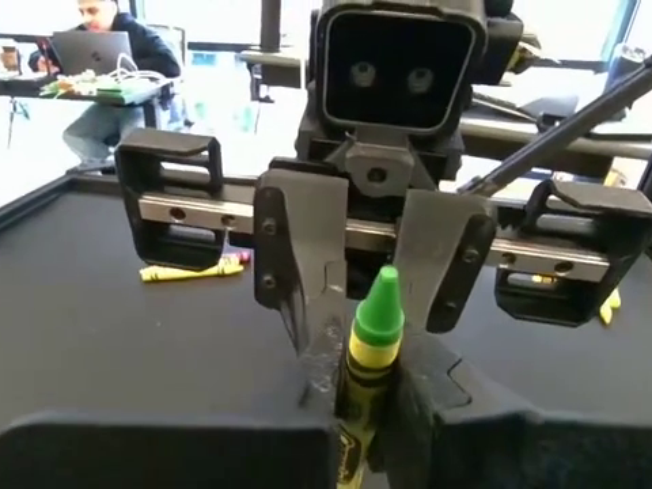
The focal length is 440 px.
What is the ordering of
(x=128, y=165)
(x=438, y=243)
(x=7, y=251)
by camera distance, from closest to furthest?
1. (x=438, y=243)
2. (x=128, y=165)
3. (x=7, y=251)

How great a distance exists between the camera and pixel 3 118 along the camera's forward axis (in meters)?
3.143

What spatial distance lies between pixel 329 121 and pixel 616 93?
445 millimetres

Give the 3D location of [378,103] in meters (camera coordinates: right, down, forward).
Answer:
(0.017, -0.046, 0.146)

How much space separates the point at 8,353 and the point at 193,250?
22.2 centimetres

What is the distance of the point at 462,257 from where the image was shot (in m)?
0.134

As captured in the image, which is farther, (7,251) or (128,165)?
(7,251)

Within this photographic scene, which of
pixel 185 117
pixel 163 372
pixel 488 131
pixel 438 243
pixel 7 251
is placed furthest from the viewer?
pixel 185 117

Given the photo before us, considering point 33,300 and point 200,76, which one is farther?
point 200,76

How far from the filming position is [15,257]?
40.4cm

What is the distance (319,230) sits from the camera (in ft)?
0.430

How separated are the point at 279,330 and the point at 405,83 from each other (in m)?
0.243

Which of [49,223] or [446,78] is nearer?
[446,78]

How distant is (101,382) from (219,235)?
17.9 centimetres

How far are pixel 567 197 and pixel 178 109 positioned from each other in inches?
90.29

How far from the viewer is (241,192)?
0.164 metres

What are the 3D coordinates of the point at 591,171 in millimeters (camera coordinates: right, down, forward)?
(422, -116, 725)

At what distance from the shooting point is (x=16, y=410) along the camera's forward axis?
0.832 feet

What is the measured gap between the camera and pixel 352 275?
159 mm

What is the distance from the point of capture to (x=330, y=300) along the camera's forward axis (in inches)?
4.64

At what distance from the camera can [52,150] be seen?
294.1 centimetres

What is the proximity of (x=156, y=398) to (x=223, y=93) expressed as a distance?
254.7cm

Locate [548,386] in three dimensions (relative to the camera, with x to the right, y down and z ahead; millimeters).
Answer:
(153, 99, 312)
